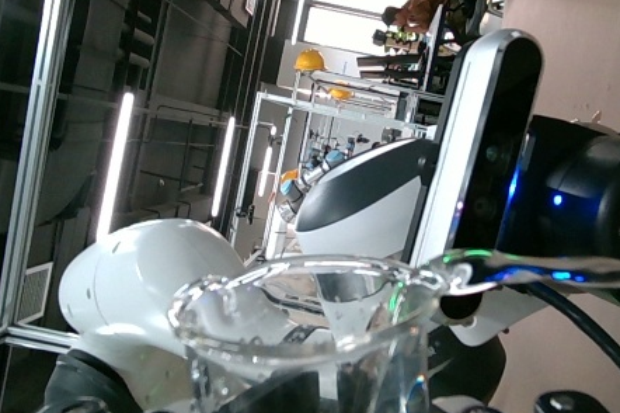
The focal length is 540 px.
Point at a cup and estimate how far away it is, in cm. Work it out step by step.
Location: (306, 346)
Edges: (191, 378), (425, 378)
Apparent span = 425 - 191 = 234 px
Actual span ≈ 4.5 cm
Distance = focal length * actual span / apparent span = 540 * 4.5 / 234 = 10.4 cm
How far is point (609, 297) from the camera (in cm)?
21.1
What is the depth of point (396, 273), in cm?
13.4
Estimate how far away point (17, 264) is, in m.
1.350
